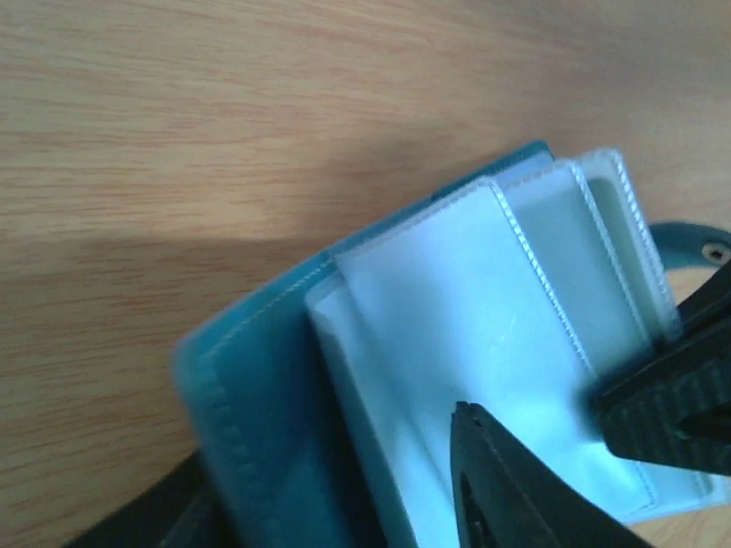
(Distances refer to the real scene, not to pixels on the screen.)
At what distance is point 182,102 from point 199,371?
0.071m

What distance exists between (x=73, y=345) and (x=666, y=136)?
0.829ft

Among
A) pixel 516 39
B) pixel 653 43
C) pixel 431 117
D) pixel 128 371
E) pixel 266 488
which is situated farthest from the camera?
pixel 653 43

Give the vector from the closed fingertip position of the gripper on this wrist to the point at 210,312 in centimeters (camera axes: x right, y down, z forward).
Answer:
(-3.4, -2.5, 0.4)

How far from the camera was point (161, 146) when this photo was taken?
10.0 cm

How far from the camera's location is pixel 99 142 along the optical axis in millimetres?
95

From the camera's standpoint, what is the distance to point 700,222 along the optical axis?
21.4 cm

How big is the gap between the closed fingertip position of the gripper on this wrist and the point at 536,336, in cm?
4.2

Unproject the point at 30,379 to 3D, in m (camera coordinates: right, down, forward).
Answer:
(-0.061, 0.020, 0.082)

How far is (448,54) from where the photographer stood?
5.94 inches

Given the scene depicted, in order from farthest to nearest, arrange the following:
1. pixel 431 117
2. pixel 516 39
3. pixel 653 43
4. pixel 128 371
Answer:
1. pixel 653 43
2. pixel 516 39
3. pixel 431 117
4. pixel 128 371

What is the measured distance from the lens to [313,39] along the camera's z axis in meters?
0.126

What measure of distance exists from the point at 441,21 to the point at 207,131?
95mm

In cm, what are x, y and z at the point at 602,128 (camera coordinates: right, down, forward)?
(10.2, -6.0, 18.8)

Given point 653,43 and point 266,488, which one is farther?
point 653,43

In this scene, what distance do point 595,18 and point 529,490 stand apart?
0.719 ft

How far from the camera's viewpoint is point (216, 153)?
4.18 inches

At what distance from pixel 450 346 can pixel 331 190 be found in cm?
5.3

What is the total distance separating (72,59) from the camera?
0.095m

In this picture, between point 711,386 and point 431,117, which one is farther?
point 431,117

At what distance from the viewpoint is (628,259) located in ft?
0.304

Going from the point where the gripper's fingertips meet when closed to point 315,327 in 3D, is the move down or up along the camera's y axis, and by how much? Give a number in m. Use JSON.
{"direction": "up", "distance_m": 0.023}

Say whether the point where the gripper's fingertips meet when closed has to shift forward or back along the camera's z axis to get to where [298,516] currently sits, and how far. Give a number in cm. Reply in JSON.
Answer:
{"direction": "back", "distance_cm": 2.2}

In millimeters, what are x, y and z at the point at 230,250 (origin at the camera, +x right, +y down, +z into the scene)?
(-31, -5, 104)

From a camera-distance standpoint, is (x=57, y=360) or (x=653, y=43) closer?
(x=57, y=360)

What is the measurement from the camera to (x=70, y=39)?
0.313 feet
